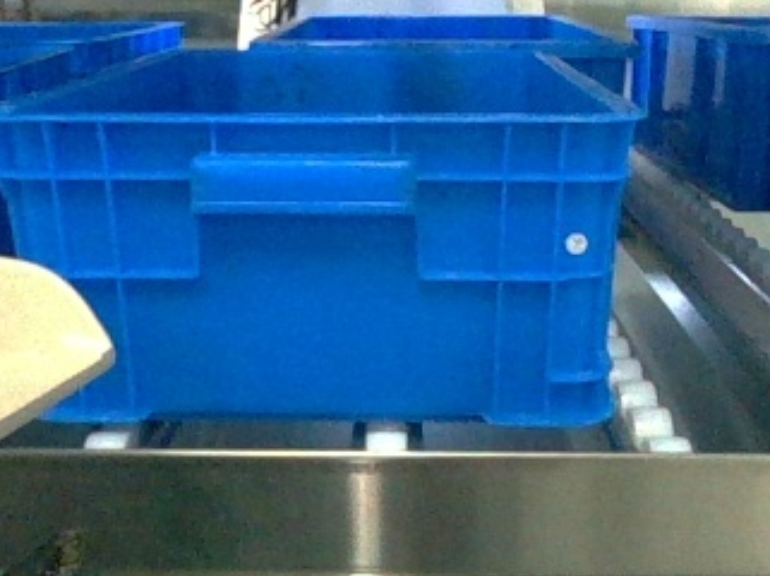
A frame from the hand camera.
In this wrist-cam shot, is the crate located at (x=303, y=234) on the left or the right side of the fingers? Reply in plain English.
To center on the crate located at (x=303, y=234), the arm must translate left.
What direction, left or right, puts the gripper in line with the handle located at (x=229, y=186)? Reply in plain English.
With the gripper as reference, the handle located at (x=229, y=186) sits to the left.
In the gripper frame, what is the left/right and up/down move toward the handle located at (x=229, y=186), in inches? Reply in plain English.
To center the handle located at (x=229, y=186) on the tool axis, the gripper moves 3.6 inches left and 3.4 inches down.
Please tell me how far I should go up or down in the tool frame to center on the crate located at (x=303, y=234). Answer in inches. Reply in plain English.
The up/down offset of the crate located at (x=303, y=234) from the tool axis, in the gripper's frame, is 4.5 inches down.
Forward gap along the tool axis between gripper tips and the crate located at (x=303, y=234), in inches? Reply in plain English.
The approach depth from the fingertips to the crate located at (x=303, y=234) is about 13.9 inches.
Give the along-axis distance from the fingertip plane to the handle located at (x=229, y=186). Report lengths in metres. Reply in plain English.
The remaining forward travel before the fingers are even with the handle located at (x=229, y=186) is 0.344 metres.
